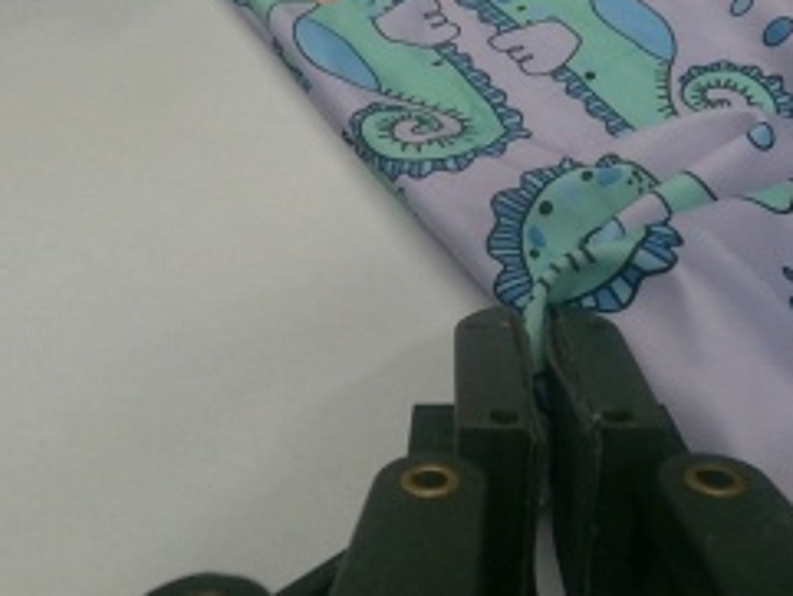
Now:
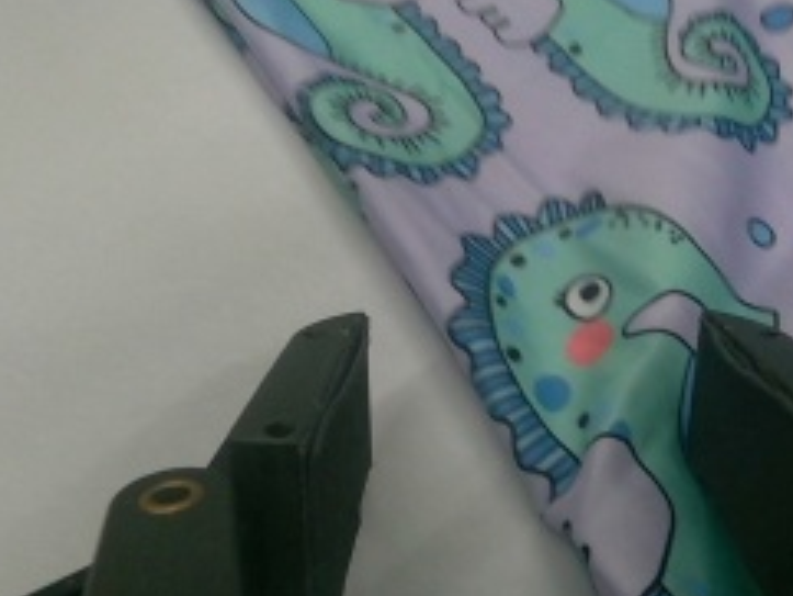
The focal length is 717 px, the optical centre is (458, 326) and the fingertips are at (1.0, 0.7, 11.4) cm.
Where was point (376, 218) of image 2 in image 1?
[424, 212]
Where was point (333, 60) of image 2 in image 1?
[381, 93]
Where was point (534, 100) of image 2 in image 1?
[551, 116]
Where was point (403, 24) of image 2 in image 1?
[441, 60]
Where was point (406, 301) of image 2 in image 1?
[460, 278]
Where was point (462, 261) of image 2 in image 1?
[495, 230]
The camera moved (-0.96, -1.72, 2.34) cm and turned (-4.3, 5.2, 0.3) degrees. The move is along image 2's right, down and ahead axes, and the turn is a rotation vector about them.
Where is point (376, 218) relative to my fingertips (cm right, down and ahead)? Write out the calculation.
In image 1: (424, 212)
Lens distortion: small
Without the rotation = (424, 212) rotated by (4.3, -5.2, -0.3) degrees = (357, 155)
Disparity in y = 155 − 218 = -63 px
Pixels from centre = 155 − 326 = -171 px
Depth = (focal length × move down − pixels from centre × move ahead) ÷ disparity = (717 × (-1.72) − (-171) × 2.34) ÷ (-63) = (-1233.24 − (-400.14)) ÷ (-63) = -833.1 ÷ (-63) = 13.2 cm
Right of the camera = (x − centre x) × depth ÷ focal length = (376 − 458) × 13.2 ÷ 717 = -1.5 cm
Down from the camera = (y − centre y) × depth ÷ focal length = (218 − 326) × 13.2 ÷ 717 = -2.0 cm
From the fingertips = (right, down, depth) − fingertips = (-1.5, -2.0, 13.2) − (1.0, 0.7, 11.4) = (-2.5, -2.7, 1.8) cm
Between the fingers? no
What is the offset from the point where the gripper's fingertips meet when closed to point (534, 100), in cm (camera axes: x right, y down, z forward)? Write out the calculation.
In image 1: (551, 116)
Lens distortion: small
Without the rotation = (551, 116) rotated by (4.3, -5.2, -0.3) degrees = (486, 58)
Disparity in x = 486 − 534 = -48 px
Pixels from centre = 486 − 458 = 28 px
Depth = (focal length × move right − pixels from centre × move ahead) ÷ disparity = (717 × (-0.96) − 28 × 2.34) ÷ (-48) = (-688.32 − 65.52) ÷ (-48) = -753.84 ÷ (-48) = 15.7 cm
Right of the camera = (x − centre x) × depth ÷ focal length = (534 − 458) × 15.7 ÷ 717 = 1.7 cm
Down from the camera = (y − centre y) × depth ÷ focal length = (100 − 326) × 15.7 ÷ 717 = -4.9 cm
From the fingertips = (right, down, depth) − fingertips = (1.7, -4.9, 15.7) − (1.0, 0.7, 11.4) = (0.7, -5.6, 4.3) cm
Between the fingers? no
